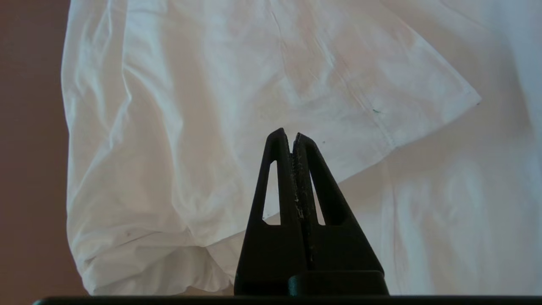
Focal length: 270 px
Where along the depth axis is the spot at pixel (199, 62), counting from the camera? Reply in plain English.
The camera is 28.1 centimetres from the spot at pixel (199, 62).

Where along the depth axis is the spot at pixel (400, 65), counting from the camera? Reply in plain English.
The camera is 19.3 centimetres from the spot at pixel (400, 65).

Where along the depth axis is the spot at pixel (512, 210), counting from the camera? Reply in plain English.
The camera is 14.2 centimetres from the spot at pixel (512, 210).

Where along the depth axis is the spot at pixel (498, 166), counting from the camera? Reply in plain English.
The camera is 14.9 centimetres from the spot at pixel (498, 166).

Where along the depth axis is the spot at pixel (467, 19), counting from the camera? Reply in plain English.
The camera is 16.6 centimetres from the spot at pixel (467, 19).

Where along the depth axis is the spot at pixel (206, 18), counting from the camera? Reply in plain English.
The camera is 27.4 centimetres from the spot at pixel (206, 18).

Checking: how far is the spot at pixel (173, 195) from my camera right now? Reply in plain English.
Somewhere near 31.7 centimetres.

